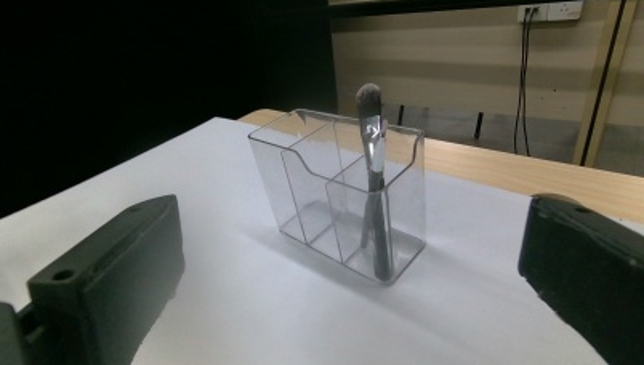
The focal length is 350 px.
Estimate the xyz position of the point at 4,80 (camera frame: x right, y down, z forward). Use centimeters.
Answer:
(-60.4, -19.3, 64.9)

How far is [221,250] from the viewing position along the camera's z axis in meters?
0.321

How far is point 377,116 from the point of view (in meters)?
0.250

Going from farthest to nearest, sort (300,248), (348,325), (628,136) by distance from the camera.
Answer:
(628,136) → (300,248) → (348,325)

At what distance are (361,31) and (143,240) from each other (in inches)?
63.17

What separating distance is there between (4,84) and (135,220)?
831 mm

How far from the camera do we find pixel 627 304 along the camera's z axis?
63 mm

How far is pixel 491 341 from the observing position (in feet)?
0.675

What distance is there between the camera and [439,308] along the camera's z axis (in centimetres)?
23.1

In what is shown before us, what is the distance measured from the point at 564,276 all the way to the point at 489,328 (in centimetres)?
16.2

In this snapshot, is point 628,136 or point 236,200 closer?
point 236,200

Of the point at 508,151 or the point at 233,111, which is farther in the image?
the point at 508,151

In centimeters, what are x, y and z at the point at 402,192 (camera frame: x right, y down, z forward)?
(5.3, 0.7, 22.7)

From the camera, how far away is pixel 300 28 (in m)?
1.187

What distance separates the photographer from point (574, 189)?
33.5 centimetres

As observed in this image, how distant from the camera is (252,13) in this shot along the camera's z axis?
40.16 inches

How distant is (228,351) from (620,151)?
174.3 centimetres

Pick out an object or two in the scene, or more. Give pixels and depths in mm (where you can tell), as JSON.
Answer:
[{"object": "holder", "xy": [340, 192], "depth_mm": 229}, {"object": "soft-headed brush", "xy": [370, 184]}]
